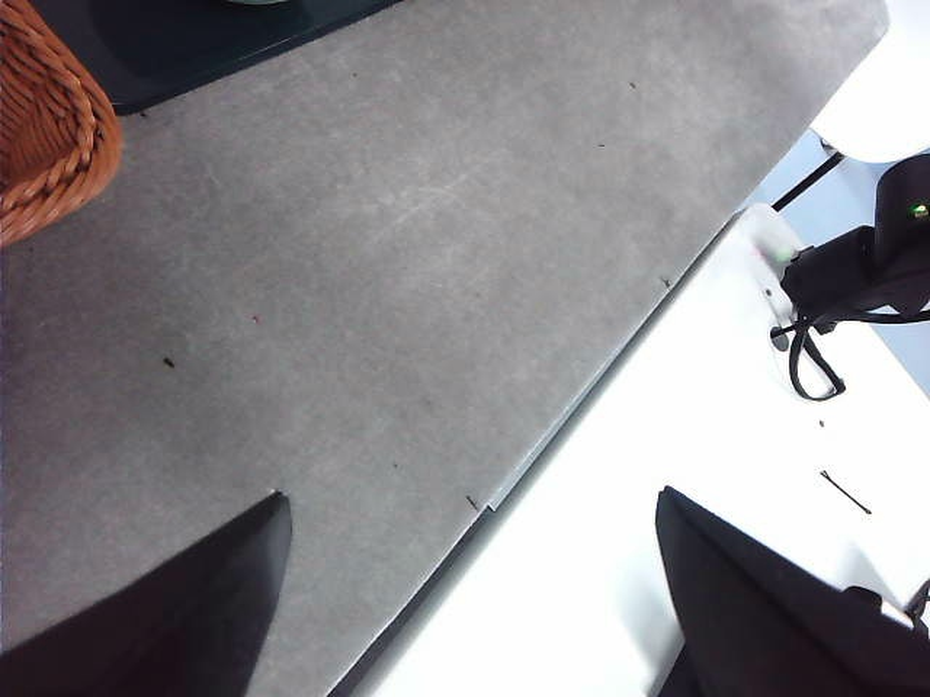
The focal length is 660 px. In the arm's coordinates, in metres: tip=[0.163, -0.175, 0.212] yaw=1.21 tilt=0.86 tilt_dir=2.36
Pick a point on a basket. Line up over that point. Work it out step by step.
Basket: pixel (44, 131)
Spot straight below the gripper: (285, 579)
Gap right in the image ≈ -0.117 m
Gap up in the image ≈ 0.151 m
Image right, in the arm's axes = (cos(yaw), sin(yaw)) = (cos(1.21), sin(1.21)) = (0.353, 0.936)
Image up, in the arm's axes = (-sin(yaw), cos(yaw)) = (-0.936, 0.353)
Move = gap right · image right + gap up · image up = -0.117 · (0.353, 0.936) + 0.151 · (-0.936, 0.353) = (-0.183, -0.056) m
New position = tip + move = (0.163, -0.175) + (-0.183, -0.056) = (-0.020, -0.231) m
Length of the move = √((-0.183)² + (-0.056)²) = 0.191 m
Lined up before the move (within 0.02 m)? 0.191 ≥ 0.02, so no
